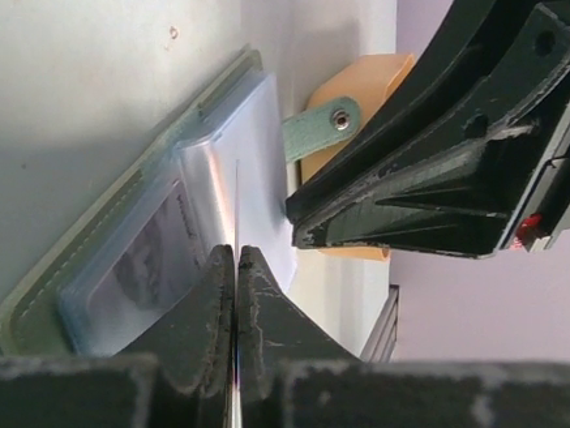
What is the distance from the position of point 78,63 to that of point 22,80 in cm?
1.9

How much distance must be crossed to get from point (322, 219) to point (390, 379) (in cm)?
18.3

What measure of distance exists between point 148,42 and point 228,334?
98 millimetres

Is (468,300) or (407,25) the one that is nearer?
(407,25)

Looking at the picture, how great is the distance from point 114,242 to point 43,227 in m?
0.017

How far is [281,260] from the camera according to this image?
9.24 inches

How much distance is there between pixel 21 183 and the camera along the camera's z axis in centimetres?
11.2

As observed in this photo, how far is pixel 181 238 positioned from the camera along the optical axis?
15.9 cm

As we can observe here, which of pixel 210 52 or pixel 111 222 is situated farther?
pixel 210 52

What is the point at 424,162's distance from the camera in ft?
0.654

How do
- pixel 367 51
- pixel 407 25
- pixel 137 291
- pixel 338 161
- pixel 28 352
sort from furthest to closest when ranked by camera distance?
pixel 407 25 > pixel 367 51 > pixel 338 161 > pixel 137 291 > pixel 28 352

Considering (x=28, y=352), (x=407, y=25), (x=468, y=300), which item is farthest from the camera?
(x=468, y=300)

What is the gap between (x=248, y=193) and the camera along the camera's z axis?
19.8 cm

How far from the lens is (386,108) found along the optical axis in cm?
22.1

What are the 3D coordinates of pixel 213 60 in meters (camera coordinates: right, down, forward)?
(-0.026, -0.055, 0.197)

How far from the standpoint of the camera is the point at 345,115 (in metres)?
0.267

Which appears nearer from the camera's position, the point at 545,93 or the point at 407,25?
the point at 545,93

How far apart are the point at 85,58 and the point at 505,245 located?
0.572 feet

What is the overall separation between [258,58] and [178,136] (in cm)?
7.8

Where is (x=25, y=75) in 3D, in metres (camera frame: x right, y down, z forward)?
(-0.054, -0.029, 0.111)

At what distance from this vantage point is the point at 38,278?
4.50 inches

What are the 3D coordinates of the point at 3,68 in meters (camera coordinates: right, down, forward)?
(-0.056, -0.029, 0.106)

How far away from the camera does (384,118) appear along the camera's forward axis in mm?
220
